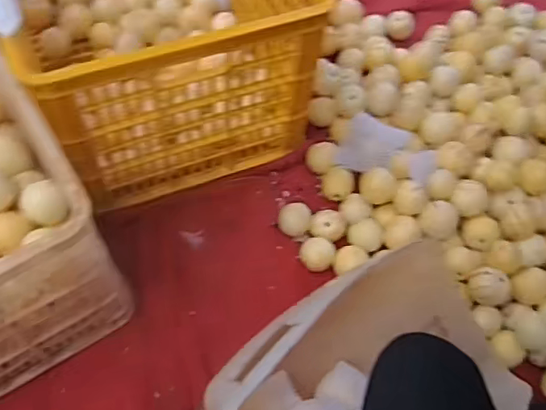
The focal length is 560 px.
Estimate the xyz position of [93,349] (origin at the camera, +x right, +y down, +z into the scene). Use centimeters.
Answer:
(-28.4, 22.9, 85.8)

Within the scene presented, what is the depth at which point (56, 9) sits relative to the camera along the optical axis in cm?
116.6

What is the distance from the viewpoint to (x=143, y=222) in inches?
36.34

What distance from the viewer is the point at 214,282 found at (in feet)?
2.936

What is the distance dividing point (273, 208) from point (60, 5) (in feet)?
1.968

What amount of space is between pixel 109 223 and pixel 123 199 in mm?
54

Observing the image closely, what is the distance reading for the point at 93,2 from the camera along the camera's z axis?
112.2cm

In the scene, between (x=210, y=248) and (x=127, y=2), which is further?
(x=127, y=2)

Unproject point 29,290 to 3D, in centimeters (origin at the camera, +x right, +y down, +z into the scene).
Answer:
(-28.8, 10.2, 65.2)

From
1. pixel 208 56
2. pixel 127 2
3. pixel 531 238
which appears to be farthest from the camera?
pixel 127 2

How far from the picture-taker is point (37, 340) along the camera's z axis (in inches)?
29.79

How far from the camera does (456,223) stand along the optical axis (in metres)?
0.926

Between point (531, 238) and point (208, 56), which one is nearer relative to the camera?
point (208, 56)

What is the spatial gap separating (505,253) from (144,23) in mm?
772

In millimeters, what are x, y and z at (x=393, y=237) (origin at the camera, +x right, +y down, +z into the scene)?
(202, 57, 934)

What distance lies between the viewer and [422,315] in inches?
32.82

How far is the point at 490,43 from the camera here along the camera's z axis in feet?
3.961

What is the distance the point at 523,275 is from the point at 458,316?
0.485 ft

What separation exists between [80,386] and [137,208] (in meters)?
0.296

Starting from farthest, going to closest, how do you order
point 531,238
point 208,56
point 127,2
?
point 127,2 → point 531,238 → point 208,56

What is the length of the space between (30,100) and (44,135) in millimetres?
48

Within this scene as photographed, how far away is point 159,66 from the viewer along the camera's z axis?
753 millimetres

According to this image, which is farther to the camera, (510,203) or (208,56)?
(510,203)
